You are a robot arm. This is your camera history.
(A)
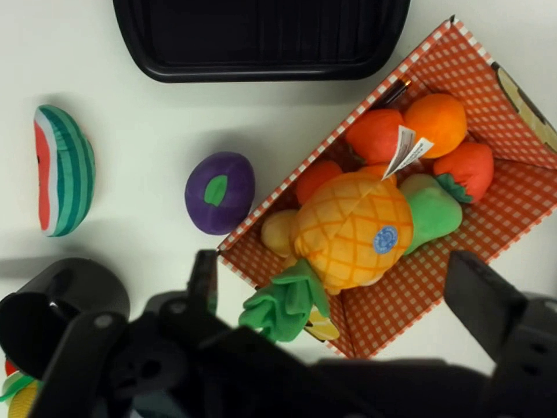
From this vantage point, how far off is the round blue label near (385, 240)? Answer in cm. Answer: 32.9
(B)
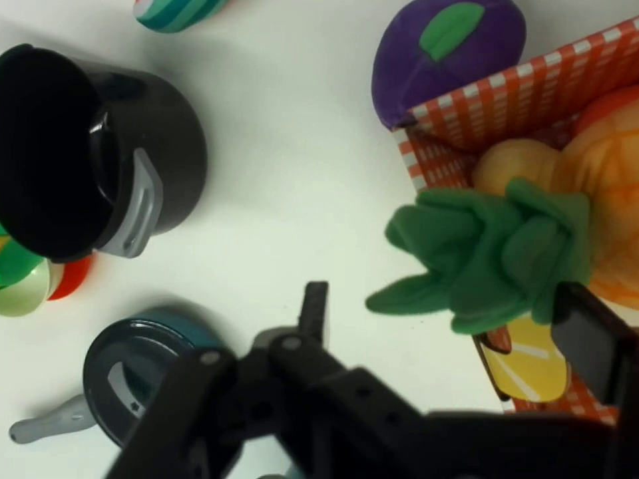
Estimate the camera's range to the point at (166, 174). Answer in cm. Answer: 28.4
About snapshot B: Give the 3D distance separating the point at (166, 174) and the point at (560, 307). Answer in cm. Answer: 21.8
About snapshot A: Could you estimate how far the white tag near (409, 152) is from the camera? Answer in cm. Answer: 33.8
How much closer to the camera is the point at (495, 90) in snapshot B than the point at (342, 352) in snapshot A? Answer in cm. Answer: 20.6
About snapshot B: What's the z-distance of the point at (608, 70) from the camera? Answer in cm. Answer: 20.5
